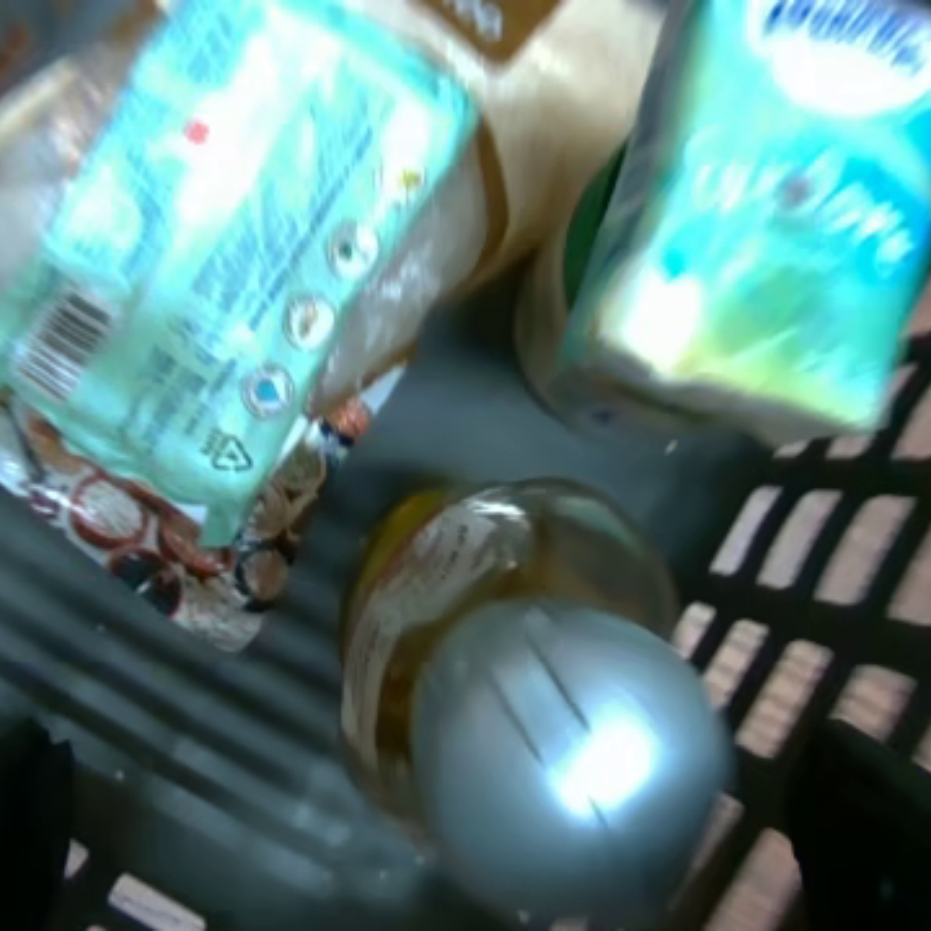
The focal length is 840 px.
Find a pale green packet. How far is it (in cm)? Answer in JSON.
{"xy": [272, 156], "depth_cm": 18.6}
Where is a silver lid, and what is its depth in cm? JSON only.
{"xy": [570, 738], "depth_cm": 7.8}
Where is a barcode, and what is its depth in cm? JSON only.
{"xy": [71, 334], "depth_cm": 19.4}
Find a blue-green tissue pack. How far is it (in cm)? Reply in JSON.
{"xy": [766, 236], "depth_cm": 13.9}
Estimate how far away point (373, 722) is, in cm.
11.1
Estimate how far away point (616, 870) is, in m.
0.079
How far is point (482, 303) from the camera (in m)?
0.247
